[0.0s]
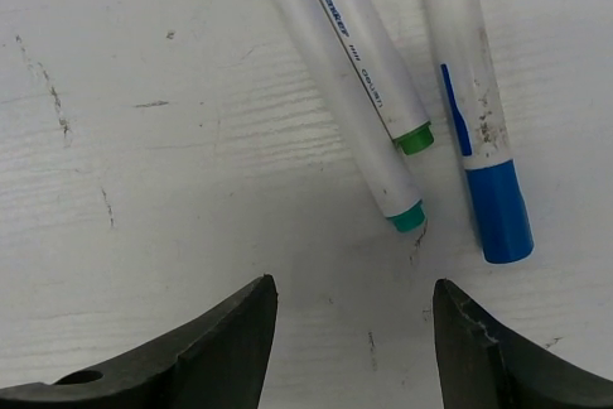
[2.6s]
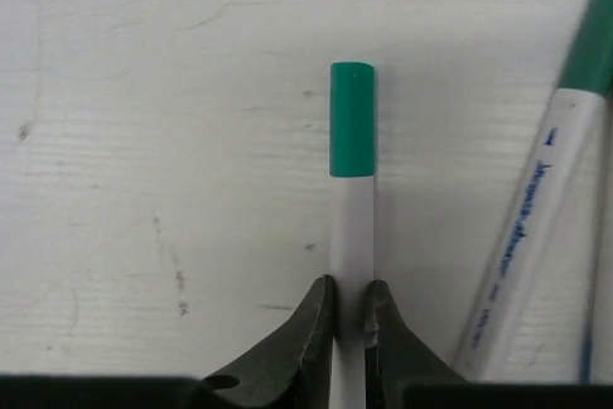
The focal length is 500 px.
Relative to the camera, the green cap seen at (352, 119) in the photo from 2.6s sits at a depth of 131 mm.
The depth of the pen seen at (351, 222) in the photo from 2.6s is 137 mm.
